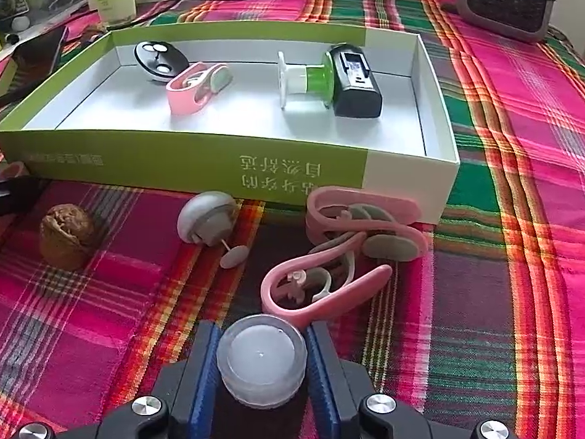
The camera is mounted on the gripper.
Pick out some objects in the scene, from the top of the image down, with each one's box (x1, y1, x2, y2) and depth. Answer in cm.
- black computer mouse: [134, 41, 190, 83], 24.8 cm
- pink clip: [166, 62, 232, 115], 21.4 cm
- pink clip: [306, 186, 428, 255], 14.2 cm
- gray mushroom-shaped object: [177, 191, 249, 269], 14.3 cm
- brown walnut: [39, 204, 97, 271], 14.4 cm
- pink clip: [261, 232, 393, 330], 12.9 cm

